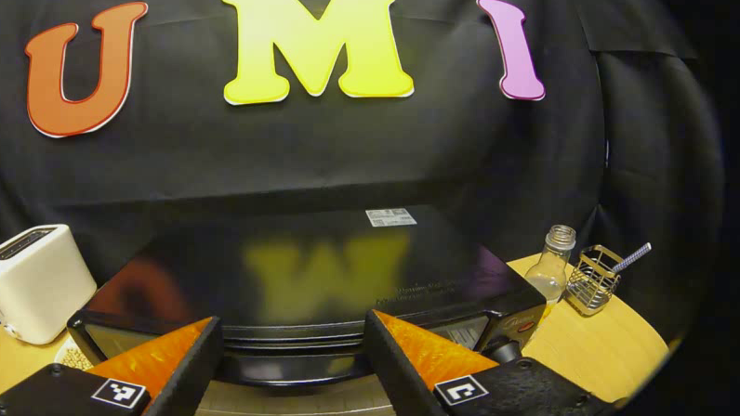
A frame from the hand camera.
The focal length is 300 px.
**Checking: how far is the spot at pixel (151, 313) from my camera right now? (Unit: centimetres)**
13

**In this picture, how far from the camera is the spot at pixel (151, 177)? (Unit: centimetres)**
38

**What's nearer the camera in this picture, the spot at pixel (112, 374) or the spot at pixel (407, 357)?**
spot at pixel (112, 374)

